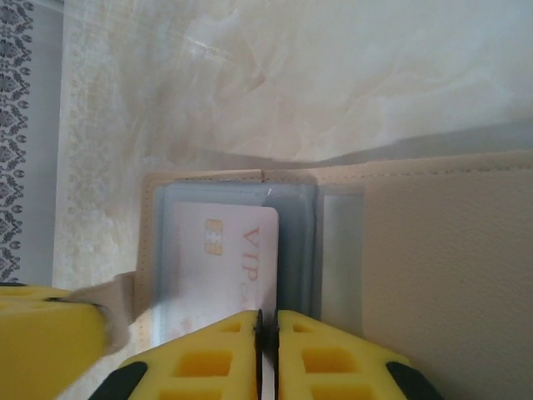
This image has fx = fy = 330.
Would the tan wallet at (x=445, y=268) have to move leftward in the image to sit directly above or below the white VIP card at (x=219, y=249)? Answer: yes
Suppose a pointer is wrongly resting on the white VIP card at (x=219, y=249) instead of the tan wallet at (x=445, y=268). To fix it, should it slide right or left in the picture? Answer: right
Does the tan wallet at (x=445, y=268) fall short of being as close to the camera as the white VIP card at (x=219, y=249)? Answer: no
